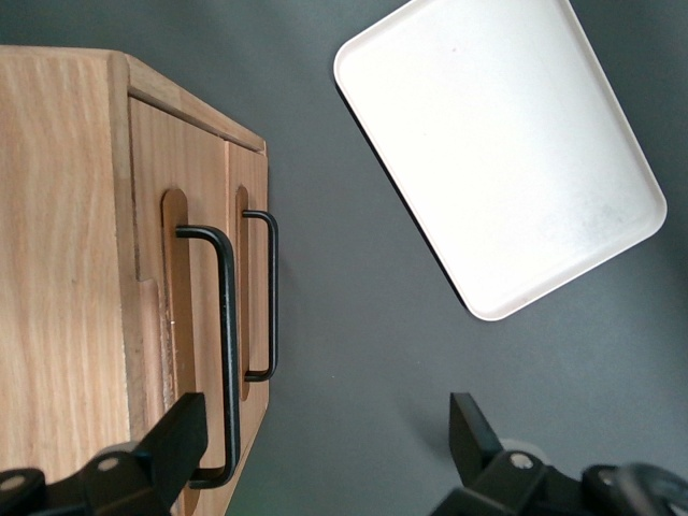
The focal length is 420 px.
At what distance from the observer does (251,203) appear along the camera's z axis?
41.5 cm

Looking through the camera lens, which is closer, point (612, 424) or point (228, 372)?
point (228, 372)

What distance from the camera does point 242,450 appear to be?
40.0 cm

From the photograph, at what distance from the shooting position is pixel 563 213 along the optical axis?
51.0 cm

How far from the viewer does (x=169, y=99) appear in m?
0.233

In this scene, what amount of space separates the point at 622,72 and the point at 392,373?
46.0 centimetres

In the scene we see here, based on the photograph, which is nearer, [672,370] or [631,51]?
[631,51]

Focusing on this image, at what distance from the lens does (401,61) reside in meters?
0.485

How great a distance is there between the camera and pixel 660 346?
0.536 meters

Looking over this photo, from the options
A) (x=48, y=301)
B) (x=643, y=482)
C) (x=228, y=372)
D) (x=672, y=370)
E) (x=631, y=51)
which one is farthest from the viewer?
(x=672, y=370)

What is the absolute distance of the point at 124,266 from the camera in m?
0.194

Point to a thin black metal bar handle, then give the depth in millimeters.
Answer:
(229, 355), 256 millimeters

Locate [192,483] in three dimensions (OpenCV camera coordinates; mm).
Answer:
(-100, 144, 263)

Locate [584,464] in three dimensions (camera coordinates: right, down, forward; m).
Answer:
(0.325, 0.285, 0.566)

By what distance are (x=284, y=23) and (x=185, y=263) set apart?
1.178ft

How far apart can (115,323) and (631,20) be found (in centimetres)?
59.9

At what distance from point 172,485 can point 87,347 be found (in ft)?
0.367

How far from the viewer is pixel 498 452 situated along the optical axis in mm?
103
